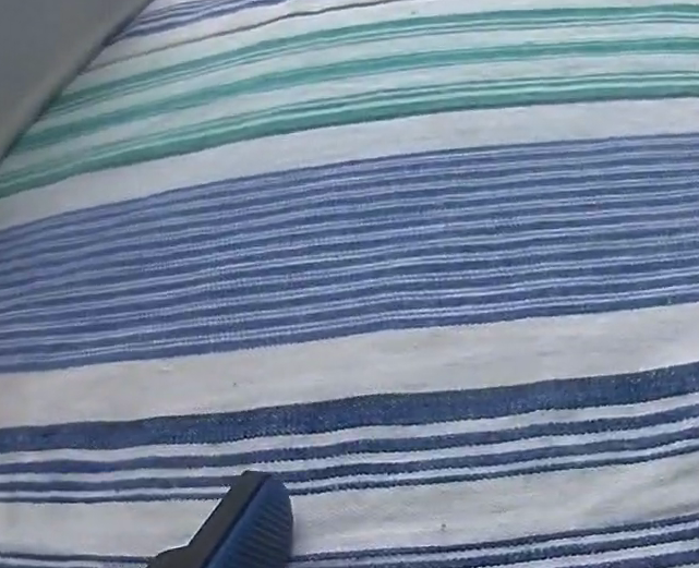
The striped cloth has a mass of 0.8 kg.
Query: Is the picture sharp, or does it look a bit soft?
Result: A bit soft
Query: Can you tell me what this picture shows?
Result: A white cloth with blue and green stripes fills most of the view, with a dark blue and black gripper tip at the bottom edge and a smooth grey shape in the top left corner.
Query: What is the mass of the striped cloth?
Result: 0.8 kg
Query: Does the striped sheet @ column 551, row 227 sit beyond the 30 cm mark from the camera? Reply YES or NO.
Result: NO
Query: what's the real distance the striped sheet @ column 551, row 227 to the spot at column 480, row 398
I need it in cm. A rough figure will do.
Result: approximately 4 cm
Query: Estimate depth: the spot at column 480, row 398. I need it in cm. A rough figure will do.
Result: approximately 12 cm
Query: The spot at column 376, row 269 vs the spot at column 612, row 426: is the first one farther from the camera? Reply YES or NO.
Result: YES
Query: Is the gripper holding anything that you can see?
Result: Nothing visible in its grip
